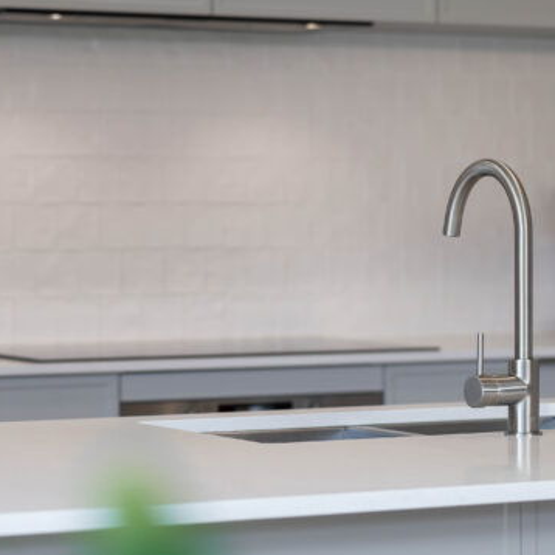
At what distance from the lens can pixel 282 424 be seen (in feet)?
9.48

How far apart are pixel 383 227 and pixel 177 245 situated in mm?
615

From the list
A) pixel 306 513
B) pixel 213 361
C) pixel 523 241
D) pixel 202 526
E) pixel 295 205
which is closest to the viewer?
pixel 202 526

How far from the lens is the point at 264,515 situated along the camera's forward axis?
1.95 metres

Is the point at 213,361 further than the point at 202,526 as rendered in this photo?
Yes

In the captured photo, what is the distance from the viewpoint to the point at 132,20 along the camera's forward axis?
4467 millimetres

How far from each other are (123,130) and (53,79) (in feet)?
0.74

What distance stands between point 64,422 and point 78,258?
1.98m

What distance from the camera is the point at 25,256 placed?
4650mm

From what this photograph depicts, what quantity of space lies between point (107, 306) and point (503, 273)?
1.21 meters

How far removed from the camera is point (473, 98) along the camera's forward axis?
514 cm

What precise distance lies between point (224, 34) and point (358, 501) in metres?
2.93

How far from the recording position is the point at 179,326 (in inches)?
189

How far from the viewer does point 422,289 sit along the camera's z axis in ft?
16.8

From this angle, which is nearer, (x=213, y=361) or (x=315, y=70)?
(x=213, y=361)

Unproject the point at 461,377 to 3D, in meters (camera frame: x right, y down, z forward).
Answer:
(0.45, 0.24, 4.44)

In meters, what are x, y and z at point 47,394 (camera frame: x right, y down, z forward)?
(-0.51, 0.26, 4.04)

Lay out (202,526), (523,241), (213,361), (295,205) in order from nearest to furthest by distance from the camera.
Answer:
1. (202,526)
2. (523,241)
3. (213,361)
4. (295,205)

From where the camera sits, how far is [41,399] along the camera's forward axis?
4041mm

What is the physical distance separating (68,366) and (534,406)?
1658 mm

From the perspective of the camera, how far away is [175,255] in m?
4.81

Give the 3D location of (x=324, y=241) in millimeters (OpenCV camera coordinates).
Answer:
(130, -100, 4994)
